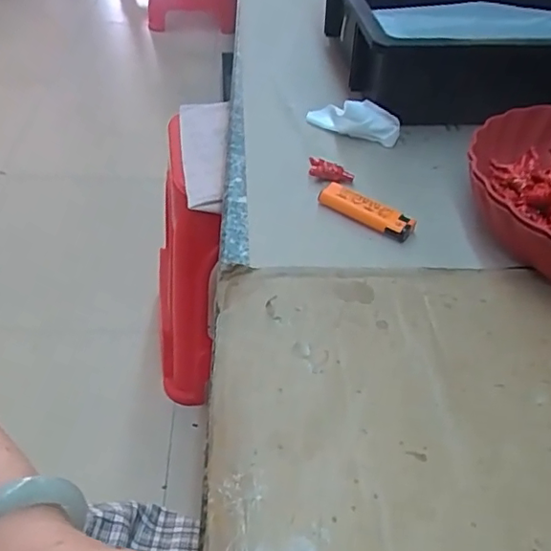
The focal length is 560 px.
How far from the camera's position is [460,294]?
40.2cm

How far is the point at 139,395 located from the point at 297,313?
3.248ft

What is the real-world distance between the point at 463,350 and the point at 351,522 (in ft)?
0.459

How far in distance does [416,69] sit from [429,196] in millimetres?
148

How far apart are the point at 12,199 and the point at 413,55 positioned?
1842 millimetres

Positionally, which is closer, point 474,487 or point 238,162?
point 474,487

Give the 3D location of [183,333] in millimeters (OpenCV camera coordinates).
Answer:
(-183, 115, 1117)

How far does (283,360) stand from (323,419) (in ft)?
0.153

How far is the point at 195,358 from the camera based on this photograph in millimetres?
1125

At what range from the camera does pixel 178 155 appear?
3.298ft

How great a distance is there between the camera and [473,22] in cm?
83.9

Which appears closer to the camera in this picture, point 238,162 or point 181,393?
point 238,162

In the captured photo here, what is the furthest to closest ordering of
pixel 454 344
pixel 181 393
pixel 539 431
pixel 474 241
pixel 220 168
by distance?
pixel 181 393, pixel 220 168, pixel 474 241, pixel 454 344, pixel 539 431

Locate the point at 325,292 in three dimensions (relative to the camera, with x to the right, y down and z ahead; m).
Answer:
(0.035, 0.012, 0.391)

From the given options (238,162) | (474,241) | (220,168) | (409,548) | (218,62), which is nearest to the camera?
(409,548)

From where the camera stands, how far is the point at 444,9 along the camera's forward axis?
80.7cm

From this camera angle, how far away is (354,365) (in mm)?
350

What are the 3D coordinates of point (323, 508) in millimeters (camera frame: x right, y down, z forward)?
(24, 118, 285)

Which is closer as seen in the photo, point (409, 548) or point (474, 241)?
point (409, 548)

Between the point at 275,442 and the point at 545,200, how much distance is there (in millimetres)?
290

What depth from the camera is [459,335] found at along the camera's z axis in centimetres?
37.6

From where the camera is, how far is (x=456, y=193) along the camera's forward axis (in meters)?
0.504

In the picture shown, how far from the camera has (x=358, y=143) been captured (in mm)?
570
